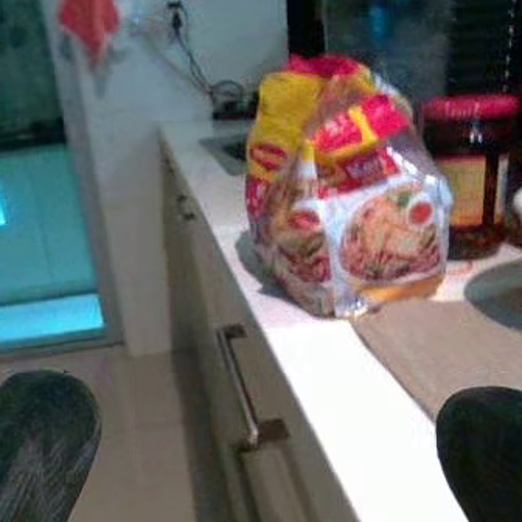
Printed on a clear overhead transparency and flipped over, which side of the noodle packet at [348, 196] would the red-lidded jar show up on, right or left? Left.
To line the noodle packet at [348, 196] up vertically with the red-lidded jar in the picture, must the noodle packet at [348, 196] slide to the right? Yes.
